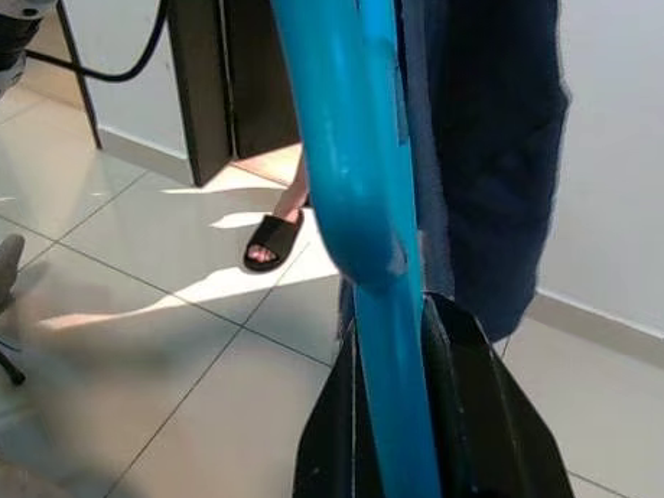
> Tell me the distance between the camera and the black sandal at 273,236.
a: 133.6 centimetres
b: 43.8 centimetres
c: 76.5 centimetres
a
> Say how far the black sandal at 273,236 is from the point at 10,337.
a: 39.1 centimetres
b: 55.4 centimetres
b
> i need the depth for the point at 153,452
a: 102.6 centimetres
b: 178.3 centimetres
a
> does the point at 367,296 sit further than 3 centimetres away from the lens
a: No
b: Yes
b
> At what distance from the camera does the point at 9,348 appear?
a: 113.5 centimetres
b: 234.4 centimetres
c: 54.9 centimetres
a
